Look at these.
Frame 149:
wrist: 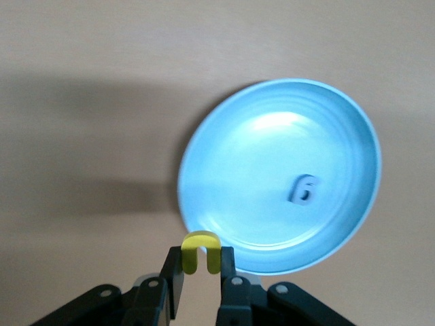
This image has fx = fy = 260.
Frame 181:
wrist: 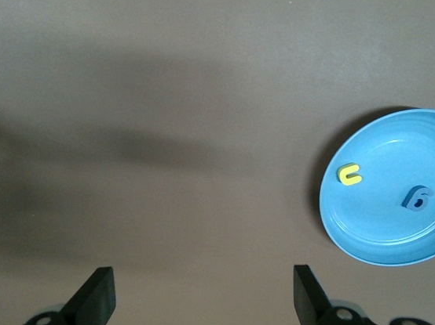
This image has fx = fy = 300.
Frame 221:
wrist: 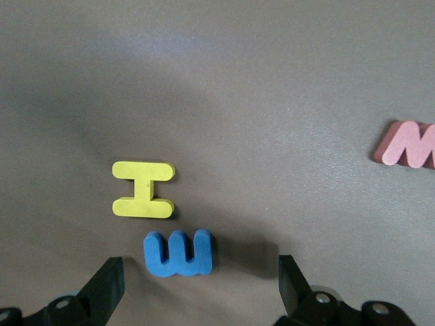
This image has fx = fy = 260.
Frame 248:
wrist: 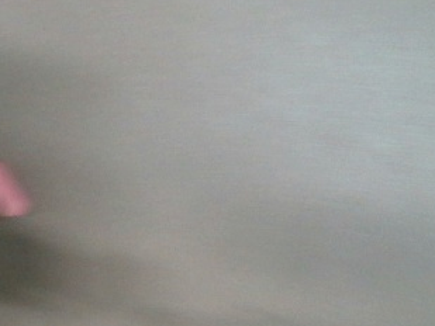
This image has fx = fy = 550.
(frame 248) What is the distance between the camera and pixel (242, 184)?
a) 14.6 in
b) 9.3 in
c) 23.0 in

b

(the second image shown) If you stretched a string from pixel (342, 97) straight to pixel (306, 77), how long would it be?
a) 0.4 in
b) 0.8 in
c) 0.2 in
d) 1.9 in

d

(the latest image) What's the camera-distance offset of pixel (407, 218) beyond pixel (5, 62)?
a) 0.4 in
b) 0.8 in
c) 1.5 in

c

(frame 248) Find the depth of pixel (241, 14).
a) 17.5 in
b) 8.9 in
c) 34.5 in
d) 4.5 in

b

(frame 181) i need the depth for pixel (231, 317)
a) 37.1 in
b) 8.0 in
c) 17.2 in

c

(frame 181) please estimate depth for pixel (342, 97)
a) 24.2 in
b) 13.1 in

b

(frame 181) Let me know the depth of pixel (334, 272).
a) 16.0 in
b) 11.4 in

a

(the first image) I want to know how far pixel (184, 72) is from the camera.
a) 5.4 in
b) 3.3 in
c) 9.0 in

c

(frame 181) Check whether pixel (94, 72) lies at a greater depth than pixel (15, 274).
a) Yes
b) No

b

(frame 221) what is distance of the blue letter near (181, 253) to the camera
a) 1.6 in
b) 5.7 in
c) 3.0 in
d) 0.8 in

b

